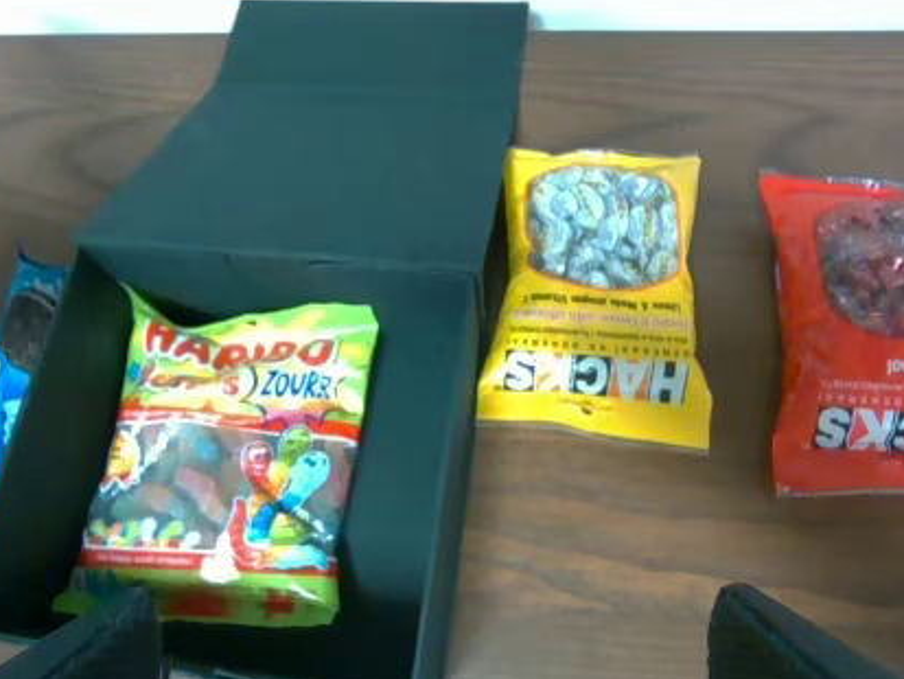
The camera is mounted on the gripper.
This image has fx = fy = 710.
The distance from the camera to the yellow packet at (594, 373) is 35 centimetres.
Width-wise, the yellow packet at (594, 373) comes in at 9 centimetres.
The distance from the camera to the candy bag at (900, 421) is 32 centimetres.
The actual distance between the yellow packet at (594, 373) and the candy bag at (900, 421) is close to 14 centimetres.
